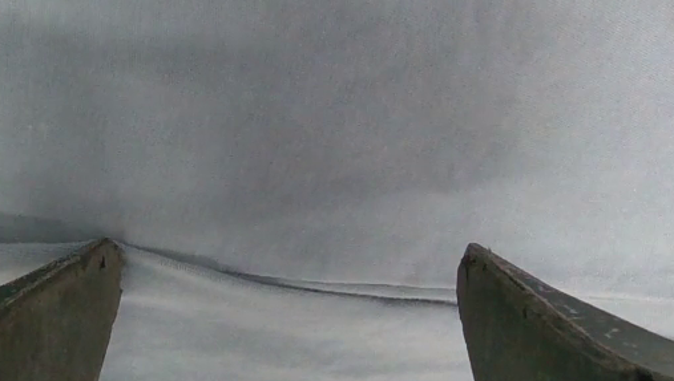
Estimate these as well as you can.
checking depth order, pixel (509, 227) or pixel (77, 368) nearer the camera?
pixel (77, 368)
Is the distance from the camera to pixel (604, 372) smaller than the distance from the camera to pixel (321, 329)?
yes
Report the depth value at pixel (407, 259). Answer in cm. Round it. Leave out the unit.
18
what is distance of pixel (551, 272) to the camera
Answer in cm. Round it. Leave out the unit.
21
what is distance of pixel (303, 67) to the camera
Answer in cm. Round it. Leave out the unit.
14
How distant is pixel (551, 272) from pixel (321, 329)? Answer in cm. Round it. Leave out the unit.
9
